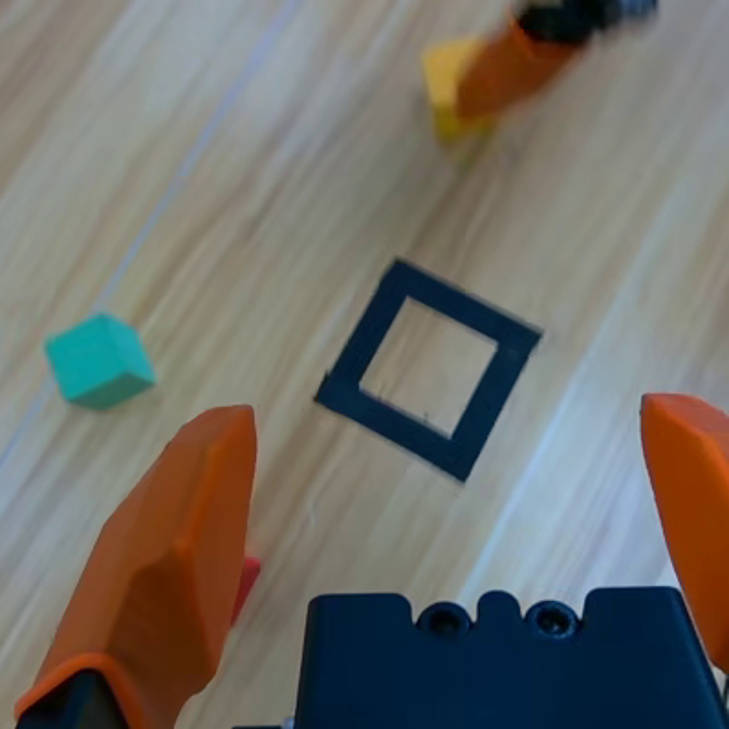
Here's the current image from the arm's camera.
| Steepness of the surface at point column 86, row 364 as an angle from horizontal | 2 degrees |
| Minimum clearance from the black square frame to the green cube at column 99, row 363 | 9.6 cm |
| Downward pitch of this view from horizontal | 75 degrees |
